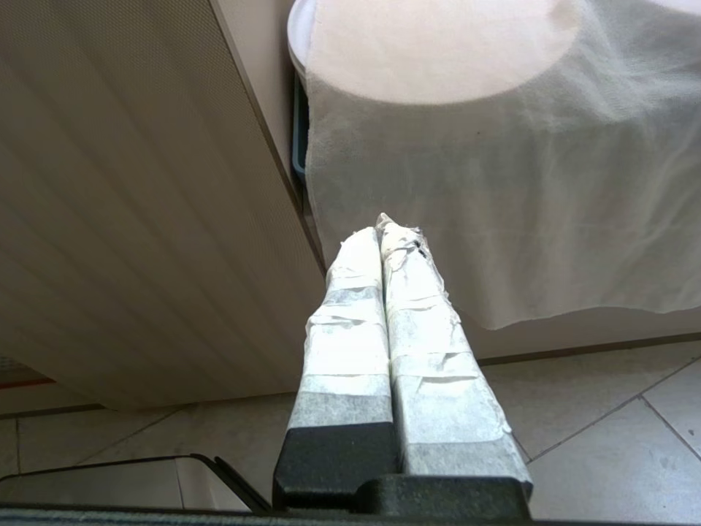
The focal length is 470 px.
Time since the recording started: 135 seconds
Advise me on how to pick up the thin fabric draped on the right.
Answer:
Pinch a loose fold near its lower edge and lift slowly so it doesn't snag or drag anything with it.
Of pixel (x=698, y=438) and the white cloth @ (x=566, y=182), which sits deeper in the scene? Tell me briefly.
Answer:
I'd go with pixel (x=698, y=438).
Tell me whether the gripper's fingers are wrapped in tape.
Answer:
Yes, in pale tape.
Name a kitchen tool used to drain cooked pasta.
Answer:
A colander
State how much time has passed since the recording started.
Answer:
135 seconds
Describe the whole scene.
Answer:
A gripper with two tape-wrapped fingers points toward a pale cloth draped over something. A beige ridged panel stands on the left, and light tiles cover the floor below. Bright light falls on part of the cloth.
